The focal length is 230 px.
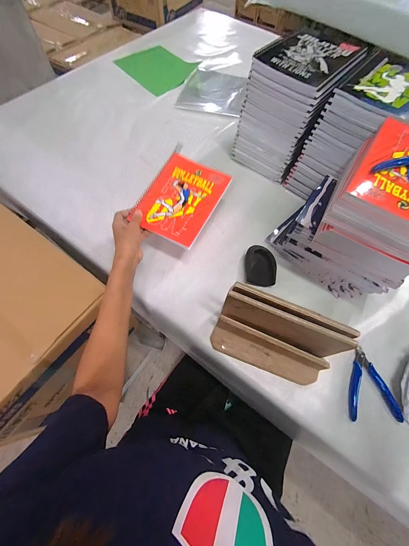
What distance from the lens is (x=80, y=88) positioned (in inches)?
28.69

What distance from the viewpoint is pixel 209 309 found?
0.46m

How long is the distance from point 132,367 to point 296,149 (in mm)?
1087

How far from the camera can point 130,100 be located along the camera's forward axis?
0.72 metres

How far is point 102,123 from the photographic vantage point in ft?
2.22

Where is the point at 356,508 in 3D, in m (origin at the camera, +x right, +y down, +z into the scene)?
(0.598, 0.923, 0.908)

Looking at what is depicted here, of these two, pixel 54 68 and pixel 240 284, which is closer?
pixel 240 284

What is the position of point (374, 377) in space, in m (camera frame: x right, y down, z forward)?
(0.305, 0.188, 0.416)

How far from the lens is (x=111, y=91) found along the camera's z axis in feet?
2.40

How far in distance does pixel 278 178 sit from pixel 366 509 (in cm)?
128.2

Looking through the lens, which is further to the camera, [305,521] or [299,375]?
[305,521]

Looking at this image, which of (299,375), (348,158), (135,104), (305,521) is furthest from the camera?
(305,521)

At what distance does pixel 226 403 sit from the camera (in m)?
0.60

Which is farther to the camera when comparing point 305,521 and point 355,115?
point 305,521

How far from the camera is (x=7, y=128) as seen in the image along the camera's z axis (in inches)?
24.20

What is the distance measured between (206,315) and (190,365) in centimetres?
23.4

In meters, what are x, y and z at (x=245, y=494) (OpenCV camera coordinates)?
(0.049, 0.264, 0.276)

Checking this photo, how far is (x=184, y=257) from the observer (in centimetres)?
51.3

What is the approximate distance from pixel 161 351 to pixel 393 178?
1076 millimetres

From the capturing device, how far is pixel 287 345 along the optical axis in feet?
1.29

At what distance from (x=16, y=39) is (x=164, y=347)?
1.21m

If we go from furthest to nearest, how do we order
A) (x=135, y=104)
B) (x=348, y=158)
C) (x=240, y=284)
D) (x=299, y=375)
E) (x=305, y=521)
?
(x=305, y=521), (x=135, y=104), (x=348, y=158), (x=299, y=375), (x=240, y=284)

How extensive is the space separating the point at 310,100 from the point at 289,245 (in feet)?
0.90
